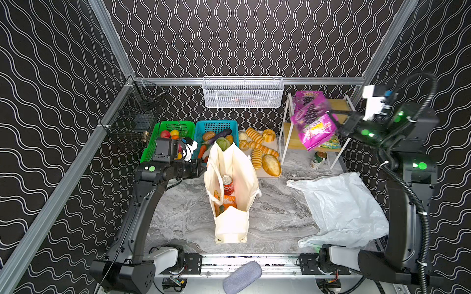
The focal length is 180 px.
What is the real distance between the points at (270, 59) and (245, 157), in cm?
51.5
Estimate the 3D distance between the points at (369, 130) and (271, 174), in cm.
59.9
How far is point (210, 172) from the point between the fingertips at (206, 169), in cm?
3.9
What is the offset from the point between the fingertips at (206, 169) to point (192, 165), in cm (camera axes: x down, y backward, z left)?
-1.9, 9.5, 3.4
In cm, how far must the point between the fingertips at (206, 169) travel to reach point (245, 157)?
16.9
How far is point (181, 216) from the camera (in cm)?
89.0
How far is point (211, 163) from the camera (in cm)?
74.5
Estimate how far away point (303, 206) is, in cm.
92.4
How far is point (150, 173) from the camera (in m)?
0.470
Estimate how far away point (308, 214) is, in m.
0.899
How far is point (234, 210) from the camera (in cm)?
61.5
